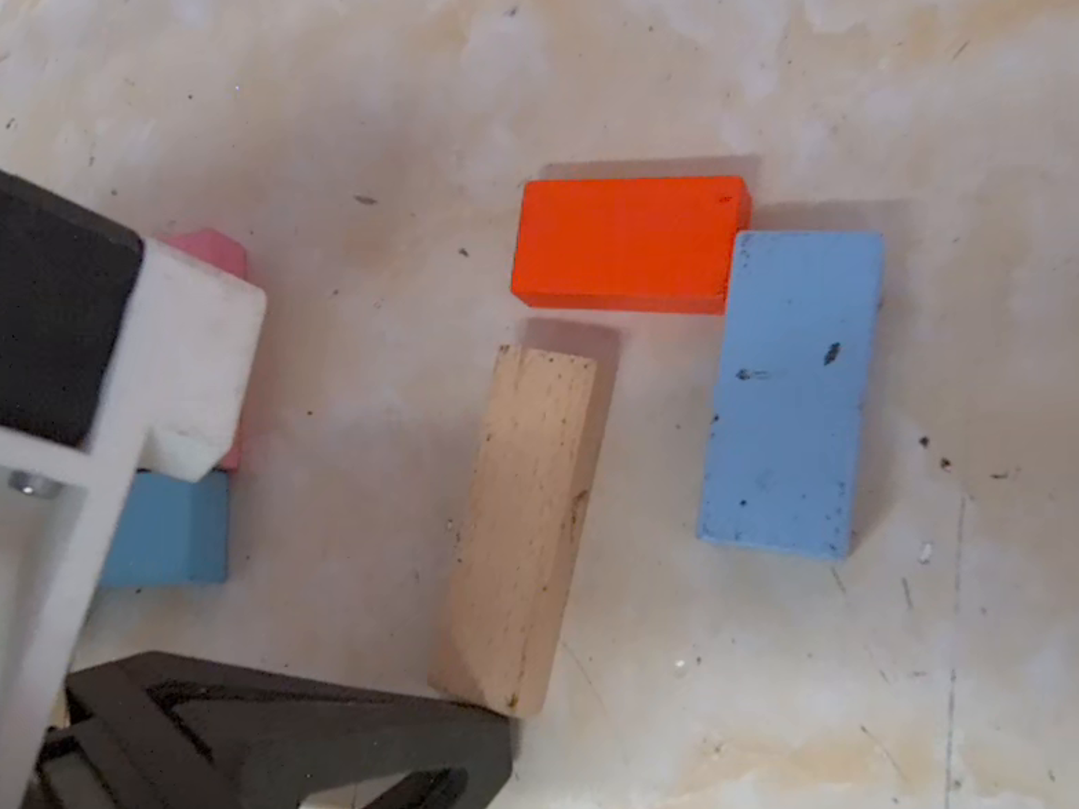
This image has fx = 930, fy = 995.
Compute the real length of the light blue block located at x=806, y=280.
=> roughly 6.0 centimeters
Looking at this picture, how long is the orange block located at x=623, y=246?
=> roughly 4.8 centimeters
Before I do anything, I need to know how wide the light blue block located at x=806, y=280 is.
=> roughly 2.8 centimeters
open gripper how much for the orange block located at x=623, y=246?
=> roughly 2.7 centimeters
